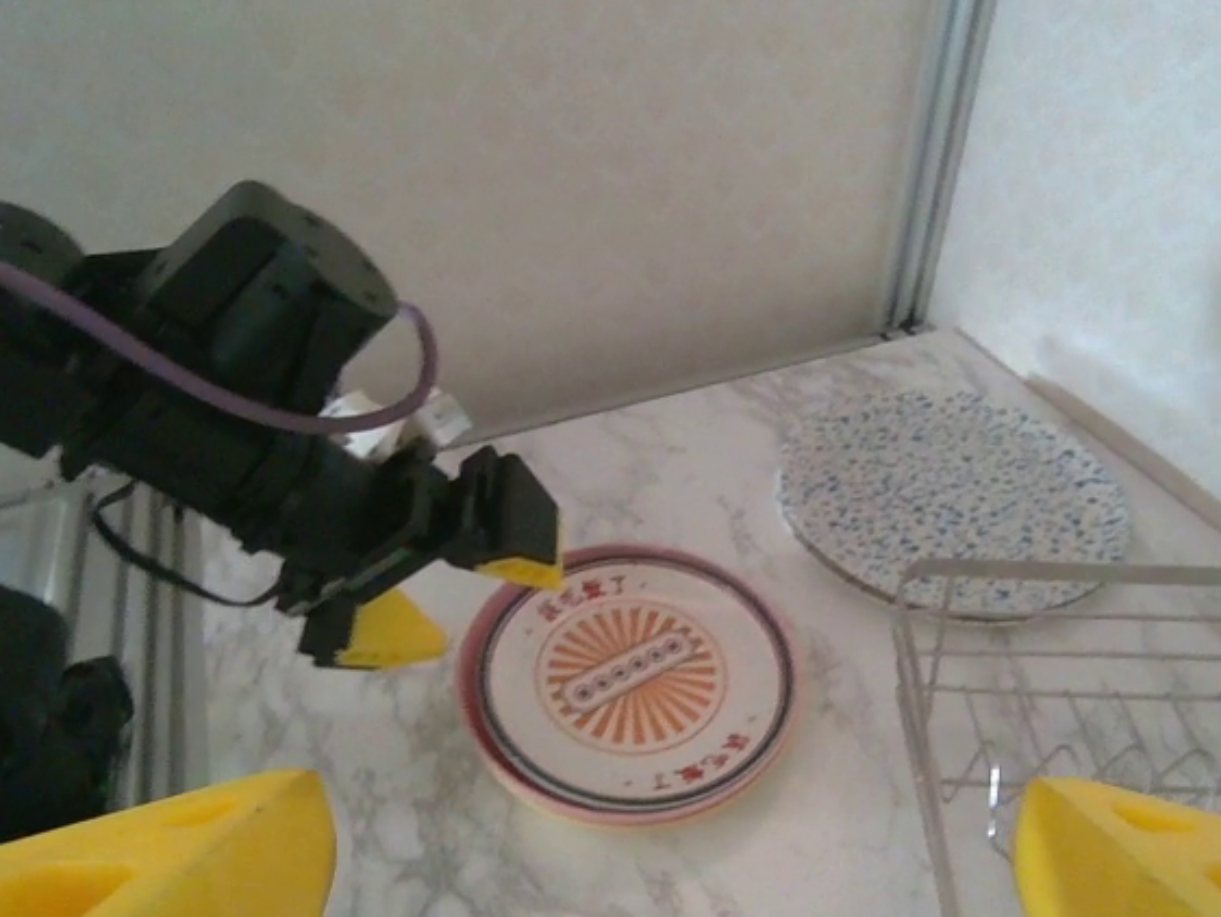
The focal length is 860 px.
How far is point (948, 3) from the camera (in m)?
0.718
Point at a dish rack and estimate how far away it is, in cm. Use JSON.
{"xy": [1202, 687], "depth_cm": 52.8}
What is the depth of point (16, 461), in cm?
63.8
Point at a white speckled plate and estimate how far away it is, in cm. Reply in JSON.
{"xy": [894, 479], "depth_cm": 65.7}
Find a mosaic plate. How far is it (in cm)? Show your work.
Location: (628, 696)
Edges: (459, 684), (794, 684)
Size in the image = 794 - 459 = 335 px
Physical size ~ 19.1 cm
Distance = focal length * physical size / size in the image = 860 * 19.1 / 335 = 49.0 cm
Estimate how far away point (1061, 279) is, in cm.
71.8
